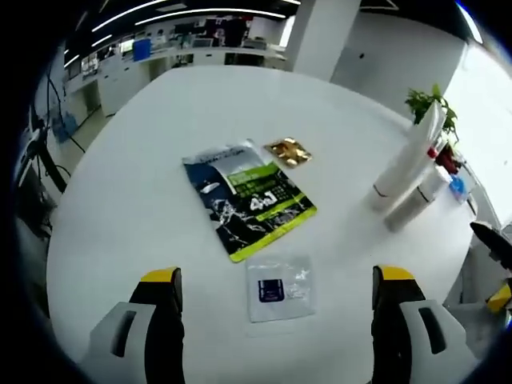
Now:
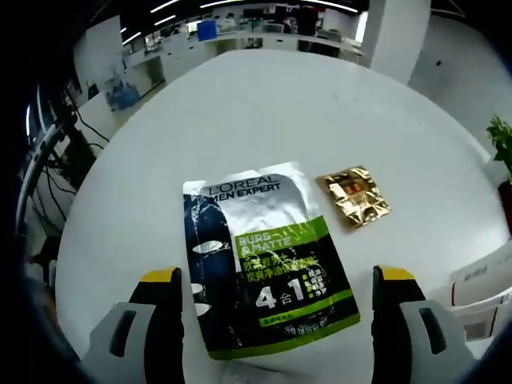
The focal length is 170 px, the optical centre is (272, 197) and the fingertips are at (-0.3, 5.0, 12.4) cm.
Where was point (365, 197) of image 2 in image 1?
[295, 152]
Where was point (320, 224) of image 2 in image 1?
[273, 166]
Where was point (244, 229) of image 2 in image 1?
[230, 173]
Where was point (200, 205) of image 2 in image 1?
[197, 167]
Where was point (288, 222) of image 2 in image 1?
[254, 167]
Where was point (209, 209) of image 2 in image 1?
[204, 168]
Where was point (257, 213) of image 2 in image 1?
[234, 165]
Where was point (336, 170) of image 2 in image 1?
[273, 141]
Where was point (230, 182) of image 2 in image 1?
[213, 153]
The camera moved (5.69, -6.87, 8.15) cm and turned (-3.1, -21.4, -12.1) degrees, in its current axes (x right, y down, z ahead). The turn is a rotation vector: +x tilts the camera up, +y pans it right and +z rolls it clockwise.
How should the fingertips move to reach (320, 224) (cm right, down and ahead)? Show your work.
Match in image 1: (273, 166)
Lens distortion: small
With the camera's turn undone = (273, 166) rotated by (3.1, 21.4, 12.1) degrees = (348, 161)
Parallax in y = 161 − 224 = -63 px
Pixels from centre = 161 − 197 = -36 px
Depth = (focal length × move down − pixels from centre × move ahead) / parallax = (170 × (-6.87) − (-36) × 8.15) / (-63) = (-1167.9 − (-293.4)) / (-63) = -874.5 / (-63) = 13.9 cm
Right of the camera ≈ 4.1 cm
Down from the camera ≈ 2.3 cm
Offset = (right, down, depth) − fingertips = (4.1, 2.3, 13.9) − (-0.3, 5.0, 12.4) = (4.4, -2.7, 1.5) cm
Would the fingertips close on that exact spot? no
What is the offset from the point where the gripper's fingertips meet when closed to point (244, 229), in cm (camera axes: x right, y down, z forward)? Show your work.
Match in image 1: (230, 173)
Lens distortion: small
With the camera's turn undone = (230, 173) rotated by (3.1, 21.4, 12.1) degrees = (301, 162)
Parallax in y = 162 − 229 = -67 px
Pixels from centre = 162 − 197 = -35 px
Depth = (focal length × move down − pixels from centre × move ahead) / parallax = (170 × (-6.87) − (-35) × 8.15) / (-67) = (-1167.9 − (-285.25)) / (-67) = -882.65 / (-67) = 13.2 cm
Right of the camera = (x − centre x) × depth / focal length = (244 − 272) × 13.2 / 170 = -2.2 cm
Down from the camera = (y − centre y) × depth / focal length = (229 − 197) × 13.2 / 170 = 2.5 cm
Offset = (right, down, depth) − fingertips = (-2.2, 2.5, 13.2) − (-0.3, 5.0, 12.4) = (-1.9, -2.5, 0.8) cm
Would the fingertips close on that exact spot? no
